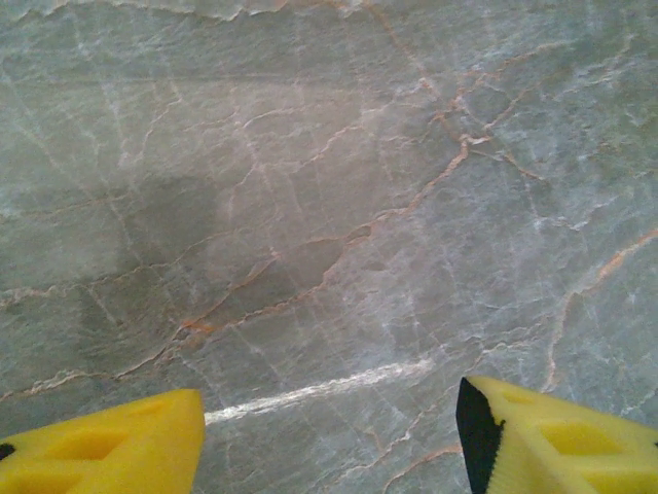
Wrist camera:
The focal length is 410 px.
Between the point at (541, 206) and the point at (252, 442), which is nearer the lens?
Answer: Pretty sure it's the point at (252, 442).
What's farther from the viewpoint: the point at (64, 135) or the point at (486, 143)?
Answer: The point at (486, 143) is deeper.
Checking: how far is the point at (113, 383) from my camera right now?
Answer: Maybe 125 mm.
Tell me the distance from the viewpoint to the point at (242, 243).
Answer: 135 mm or so.
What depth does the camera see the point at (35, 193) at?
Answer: About 113 mm from the camera.
